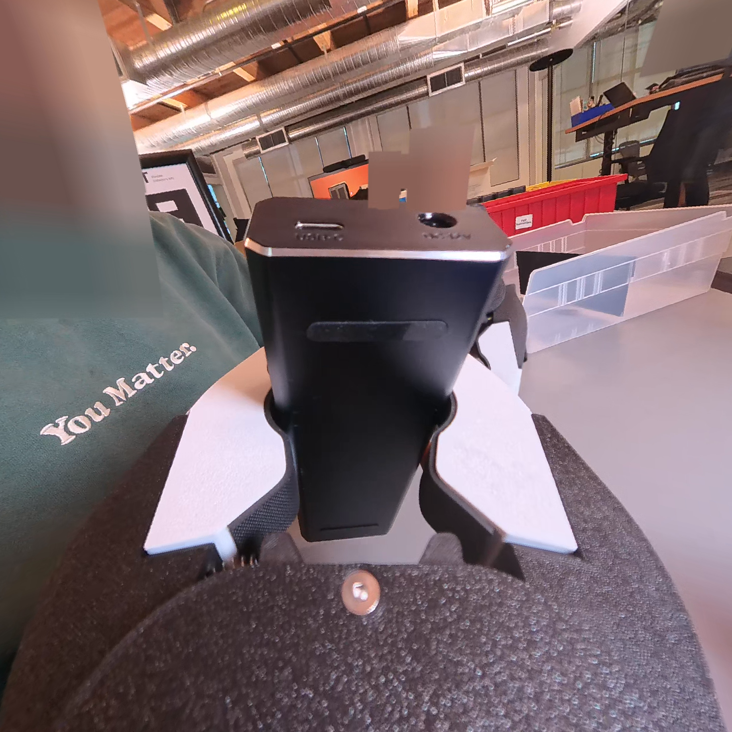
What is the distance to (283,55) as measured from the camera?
4.452m

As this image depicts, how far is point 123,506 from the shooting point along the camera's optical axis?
6.5cm

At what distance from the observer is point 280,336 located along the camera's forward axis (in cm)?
6.7

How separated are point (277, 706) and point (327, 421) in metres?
0.056

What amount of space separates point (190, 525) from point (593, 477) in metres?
0.086

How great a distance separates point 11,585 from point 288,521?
0.188 metres

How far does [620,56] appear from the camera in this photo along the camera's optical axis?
4.847 metres

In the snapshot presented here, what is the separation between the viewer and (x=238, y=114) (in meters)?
4.889

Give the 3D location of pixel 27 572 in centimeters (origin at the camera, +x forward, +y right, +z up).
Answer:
(16.0, -17.2, -10.5)

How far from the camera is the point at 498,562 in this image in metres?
0.063

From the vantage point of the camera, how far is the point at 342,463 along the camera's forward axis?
0.337 feet

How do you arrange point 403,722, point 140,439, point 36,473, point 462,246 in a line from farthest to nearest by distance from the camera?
point 140,439
point 36,473
point 462,246
point 403,722

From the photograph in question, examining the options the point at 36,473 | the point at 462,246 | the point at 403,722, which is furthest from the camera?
the point at 36,473

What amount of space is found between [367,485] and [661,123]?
5.910m

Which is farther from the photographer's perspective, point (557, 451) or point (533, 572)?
point (557, 451)

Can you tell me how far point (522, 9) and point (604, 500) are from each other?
691.3 cm

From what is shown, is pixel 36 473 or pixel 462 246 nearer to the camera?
pixel 462 246

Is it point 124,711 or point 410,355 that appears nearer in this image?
point 124,711

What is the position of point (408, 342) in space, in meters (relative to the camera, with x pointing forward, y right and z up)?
(0.072, 0.009, 0.005)

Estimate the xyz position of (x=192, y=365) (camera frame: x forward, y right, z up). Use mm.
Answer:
(292, -160, 1)

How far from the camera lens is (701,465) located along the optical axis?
8.37 inches

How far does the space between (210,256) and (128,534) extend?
0.374 m

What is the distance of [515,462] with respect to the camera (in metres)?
0.076
